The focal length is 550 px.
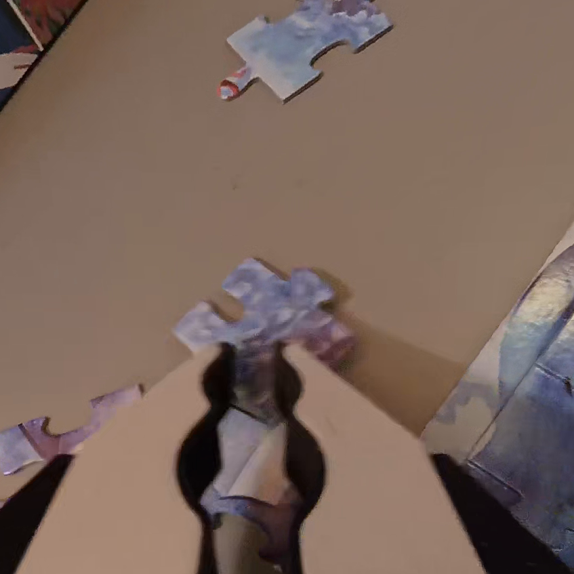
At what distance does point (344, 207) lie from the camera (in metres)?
0.184

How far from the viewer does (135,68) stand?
8.45 inches

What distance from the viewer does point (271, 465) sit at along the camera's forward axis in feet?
0.480

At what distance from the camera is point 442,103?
0.655 ft
